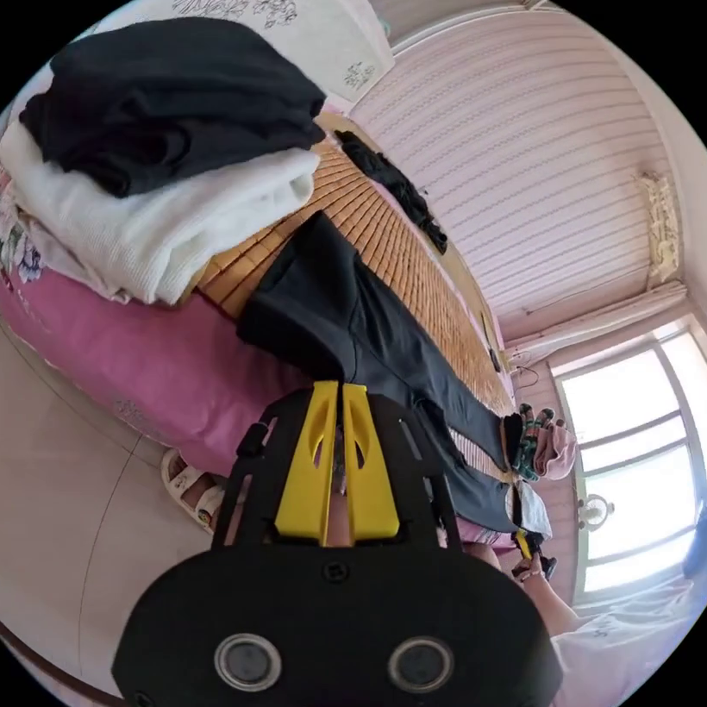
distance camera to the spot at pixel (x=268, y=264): 31 cm
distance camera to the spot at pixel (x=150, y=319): 18 cm
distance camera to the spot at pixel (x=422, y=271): 84 cm
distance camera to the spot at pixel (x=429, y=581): 4 cm
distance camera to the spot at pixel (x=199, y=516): 46 cm
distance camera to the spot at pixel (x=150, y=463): 48 cm
